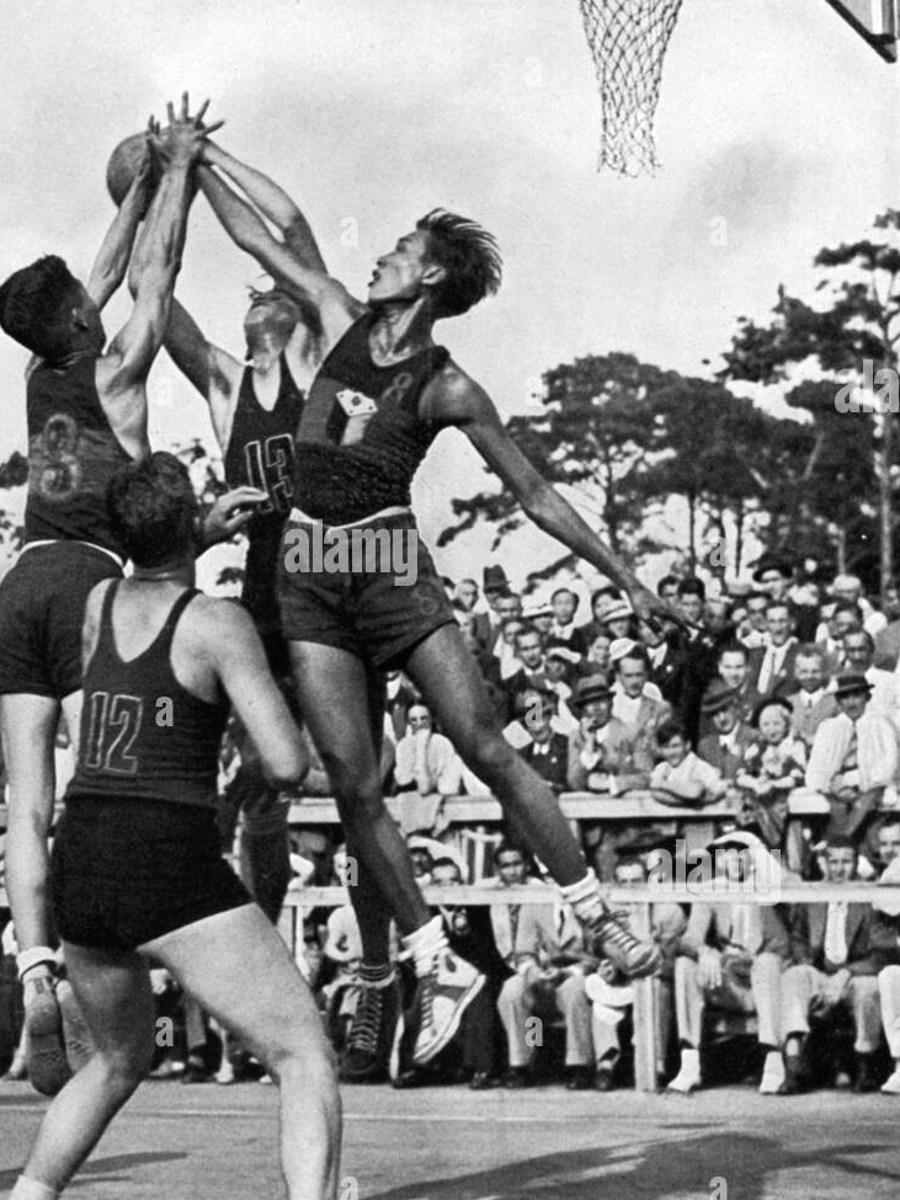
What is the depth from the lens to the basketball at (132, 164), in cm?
680.9
